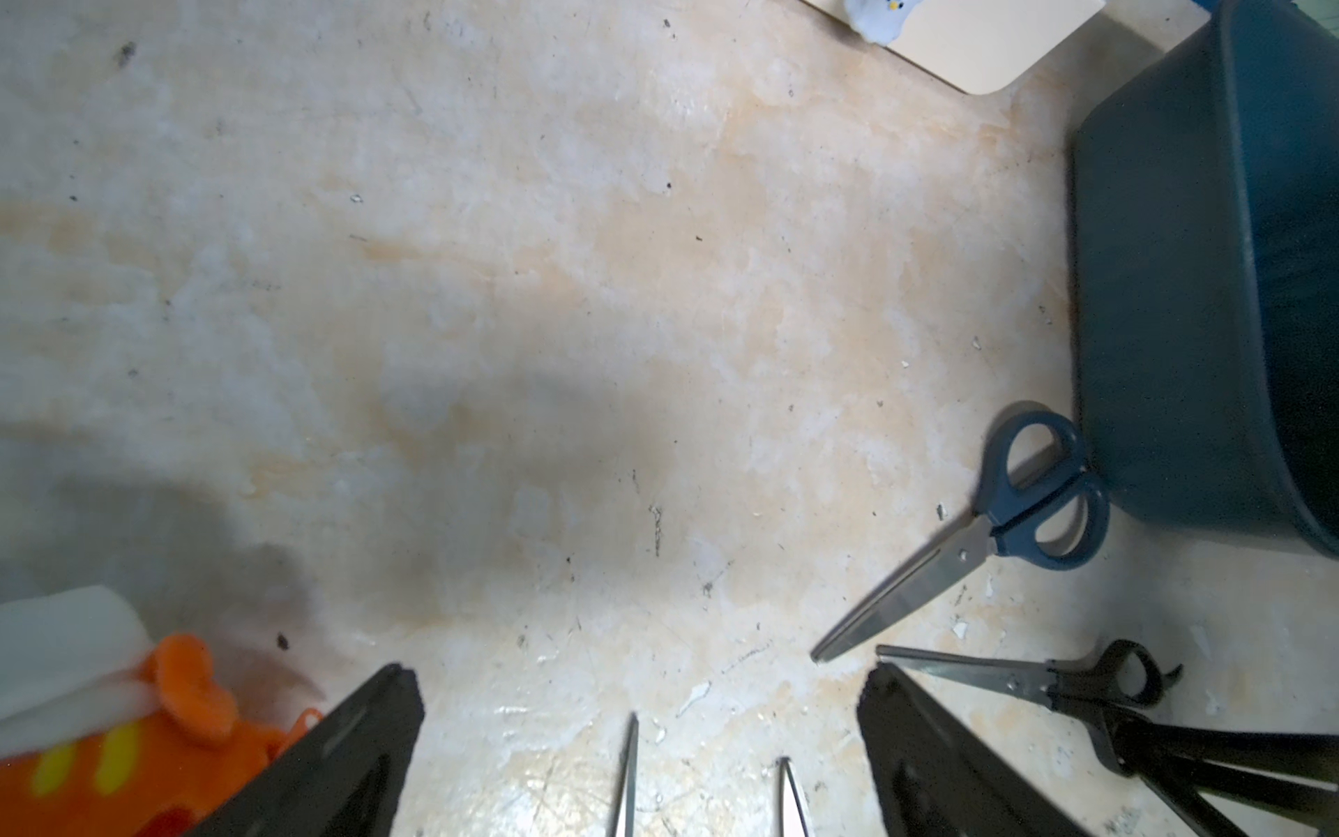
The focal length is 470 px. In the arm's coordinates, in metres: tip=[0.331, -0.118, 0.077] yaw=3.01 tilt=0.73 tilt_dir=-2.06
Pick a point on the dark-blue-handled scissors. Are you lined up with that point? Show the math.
Dark-blue-handled scissors: at (1011, 510)
Going straight down, the gripper lands at: (593, 626)
Gap right in the picture ≈ 0.180 m
Gap up in the picture ≈ 0.036 m
Picture right, in the arm's axes = (cos(yaw), sin(yaw)) = (cos(3.01), sin(3.01)) = (-0.991, 0.131)
Picture up, in the arm's axes = (-sin(yaw), cos(yaw)) = (-0.131, -0.991)
Move = gap right · picture right + gap up · picture up = 0.180 · (-0.991, 0.131) + 0.036 · (-0.131, -0.991) = (-0.183, -0.012) m
New position = tip + move = (0.331, -0.118) + (-0.183, -0.012) = (0.148, -0.130) m
Distance to move = √((-0.183)² + (-0.012)²) = 0.183 m
Lined up (within 0.02 m)? 0.183 ≥ 0.02, so no
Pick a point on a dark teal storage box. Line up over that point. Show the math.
Dark teal storage box: at (1206, 155)
Going straight down, the gripper lands at: (593, 626)
Gap right in the picture ≈ 0.237 m
Gap up in the picture ≈ 0.169 m
Picture right, in the arm's axes = (cos(yaw), sin(yaw)) = (cos(3.01), sin(3.01)) = (-0.991, 0.131)
Picture up, in the arm's axes = (-sin(yaw), cos(yaw)) = (-0.131, -0.991)
Move = gap right · picture right + gap up · picture up = 0.237 · (-0.991, 0.131) + 0.169 · (-0.131, -0.991) = (-0.257, -0.136) m
New position = tip + move = (0.331, -0.118) + (-0.257, -0.136) = (0.074, -0.254) m
Distance to move = √((-0.257)² + (-0.136)²) = 0.291 m
Already lined up (within 0.02 m)? 0.291 ≥ 0.02, so no
